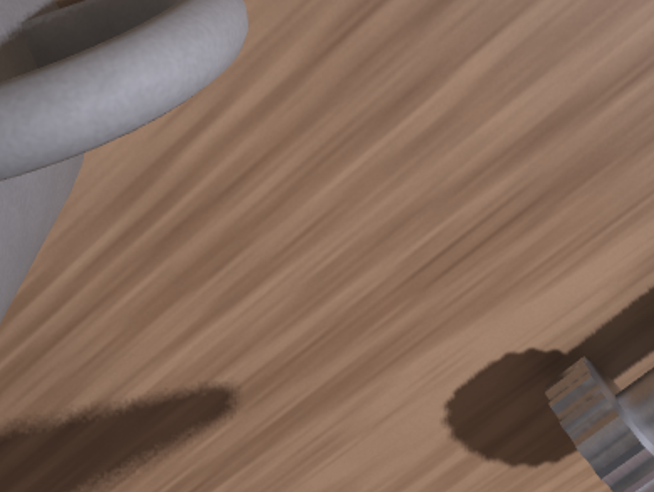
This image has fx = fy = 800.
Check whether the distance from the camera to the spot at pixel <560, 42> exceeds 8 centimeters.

Yes.

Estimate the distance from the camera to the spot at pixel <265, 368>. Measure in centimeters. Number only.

19.3

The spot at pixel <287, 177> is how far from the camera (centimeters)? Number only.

17.1

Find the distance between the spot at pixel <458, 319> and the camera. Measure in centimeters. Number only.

19.1

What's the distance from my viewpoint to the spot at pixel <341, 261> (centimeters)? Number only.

18.1

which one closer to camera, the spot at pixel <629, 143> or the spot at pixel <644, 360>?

spot at pixel <629, 143>

